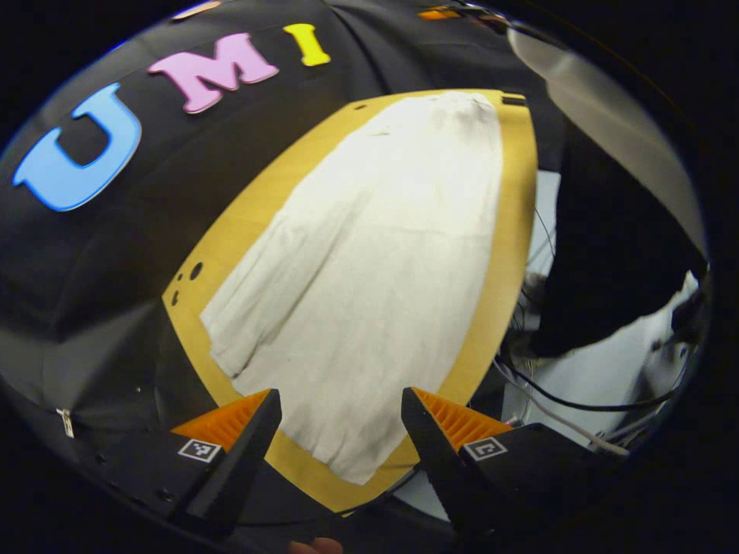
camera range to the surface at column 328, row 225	36.1 centimeters
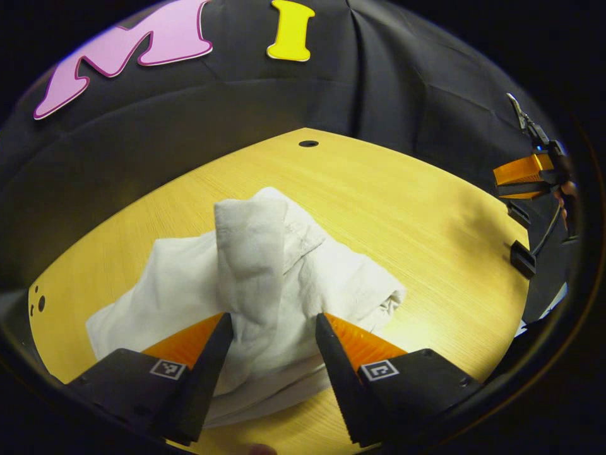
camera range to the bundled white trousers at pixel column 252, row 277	13.0 centimeters
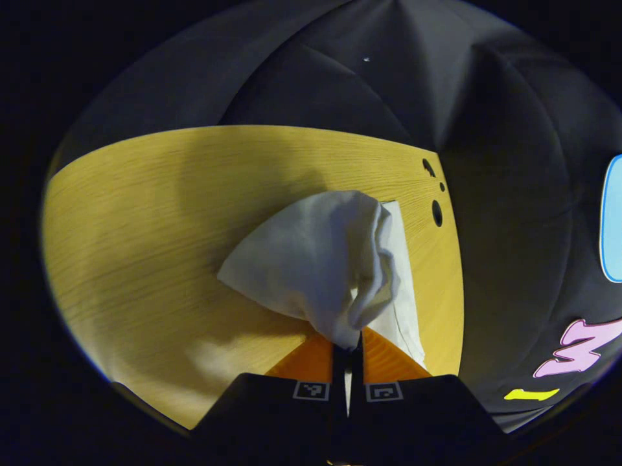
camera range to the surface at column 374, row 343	9.6 centimeters
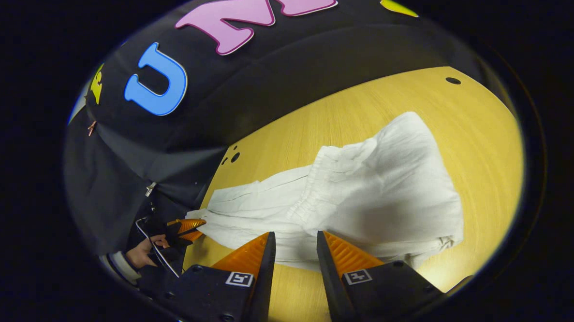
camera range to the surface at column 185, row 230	28.7 centimeters
